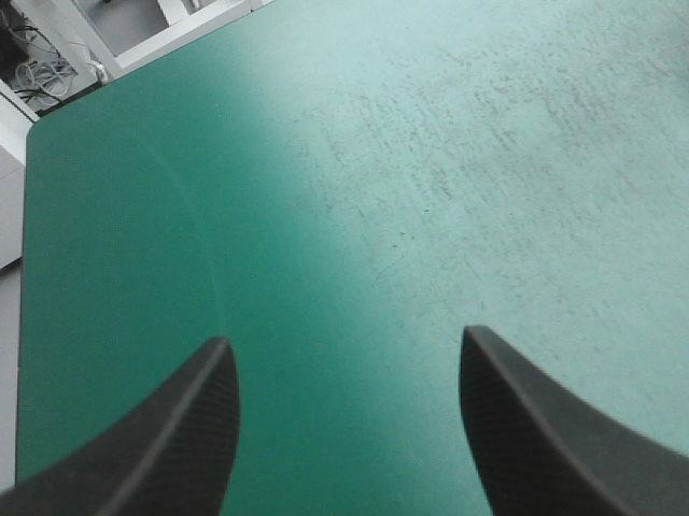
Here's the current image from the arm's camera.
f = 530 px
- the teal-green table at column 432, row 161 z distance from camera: 494 mm
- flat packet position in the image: no flat packet in view
